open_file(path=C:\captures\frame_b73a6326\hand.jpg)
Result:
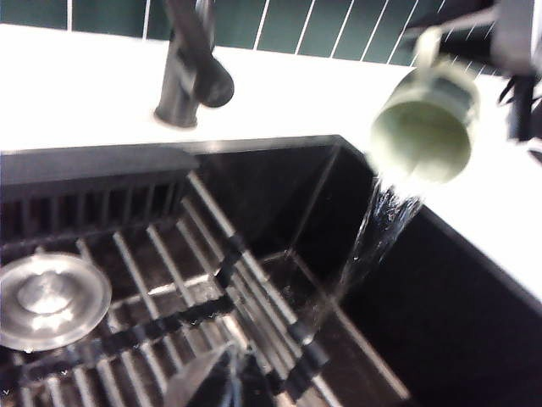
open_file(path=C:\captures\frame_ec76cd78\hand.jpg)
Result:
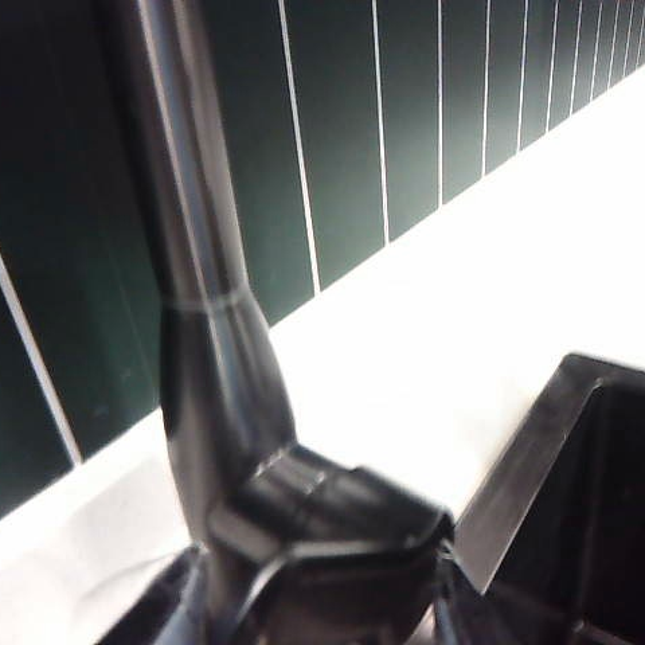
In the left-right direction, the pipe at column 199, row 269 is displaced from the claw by 38 mm to the left.
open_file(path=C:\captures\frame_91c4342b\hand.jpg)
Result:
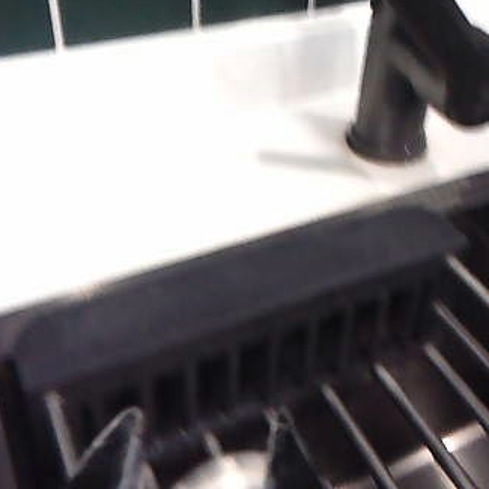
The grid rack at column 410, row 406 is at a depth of 336 mm.
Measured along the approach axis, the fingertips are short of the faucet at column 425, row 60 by 250 mm.
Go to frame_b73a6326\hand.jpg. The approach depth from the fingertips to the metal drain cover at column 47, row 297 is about 147 mm.
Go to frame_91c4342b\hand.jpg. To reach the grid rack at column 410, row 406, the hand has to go right.
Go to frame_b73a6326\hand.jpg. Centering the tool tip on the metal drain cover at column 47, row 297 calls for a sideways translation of 159 mm to the left.
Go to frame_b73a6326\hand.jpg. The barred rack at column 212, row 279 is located 272 mm from the end effector's fingertips.
